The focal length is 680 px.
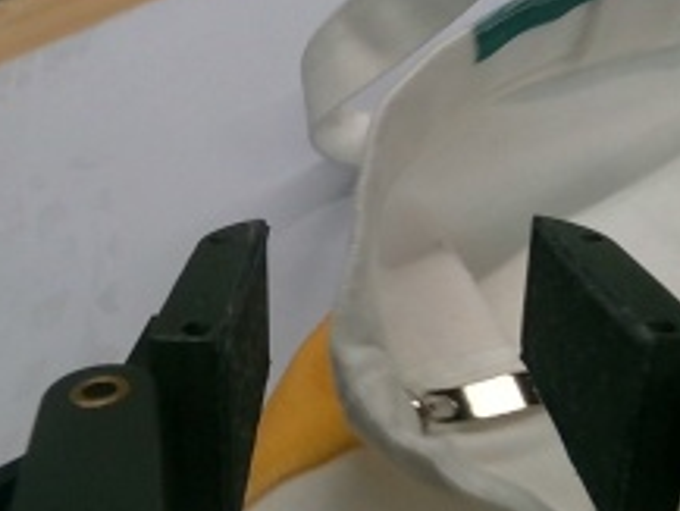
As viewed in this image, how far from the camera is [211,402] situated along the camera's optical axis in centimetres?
7.5

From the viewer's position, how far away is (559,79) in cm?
18.3

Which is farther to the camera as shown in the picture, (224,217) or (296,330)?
(224,217)

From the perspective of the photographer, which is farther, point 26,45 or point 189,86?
point 26,45

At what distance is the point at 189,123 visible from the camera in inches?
10.74

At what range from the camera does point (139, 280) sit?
0.231m

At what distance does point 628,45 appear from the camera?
0.594 feet

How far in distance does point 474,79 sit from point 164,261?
122mm

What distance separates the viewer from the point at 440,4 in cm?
18.0

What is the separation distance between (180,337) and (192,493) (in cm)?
1.9

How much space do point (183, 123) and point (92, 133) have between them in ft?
0.127

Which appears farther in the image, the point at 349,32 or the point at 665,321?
the point at 349,32

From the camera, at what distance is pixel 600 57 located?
0.182m

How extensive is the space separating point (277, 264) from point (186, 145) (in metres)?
0.072

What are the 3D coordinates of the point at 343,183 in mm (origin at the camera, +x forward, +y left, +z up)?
(244, -1, 26)

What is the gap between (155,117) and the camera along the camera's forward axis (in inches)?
10.95

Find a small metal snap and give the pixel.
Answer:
[477,402]

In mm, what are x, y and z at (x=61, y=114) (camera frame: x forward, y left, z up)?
(286, 119, 60)
